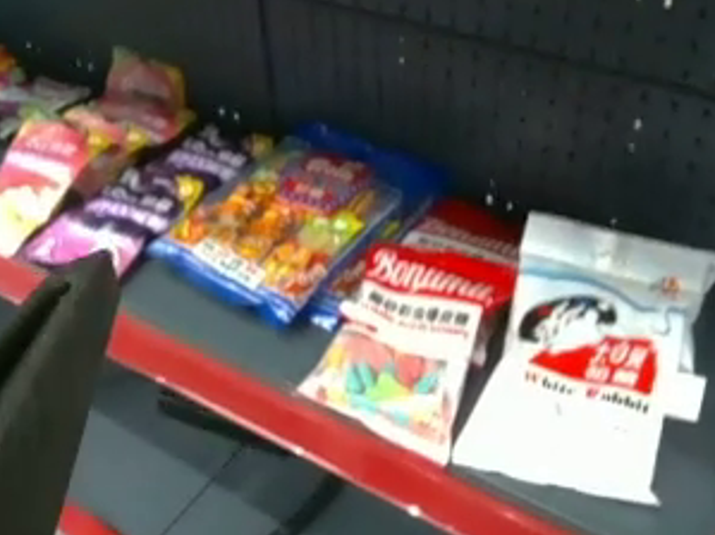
nearer the camera, the spot at pixel column 175, row 519 or the spot at pixel column 687, row 125: The spot at pixel column 687, row 125
depth reading for the spot at pixel column 194, row 347: 66.1 centimeters
the spot at pixel column 479, row 526 distance from lens: 56.0 centimeters
the spot at pixel column 441, row 392 camera depth: 58.7 centimeters
measured depth of the spot at pixel column 77, row 65: 101.9 centimeters
